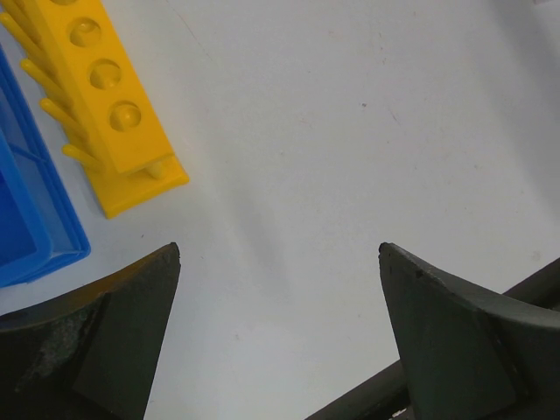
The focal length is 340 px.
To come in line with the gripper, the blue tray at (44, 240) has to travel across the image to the right.
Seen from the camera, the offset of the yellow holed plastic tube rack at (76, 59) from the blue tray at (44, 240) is 0.8 cm to the right, 12.0 cm up and 1.9 cm forward.
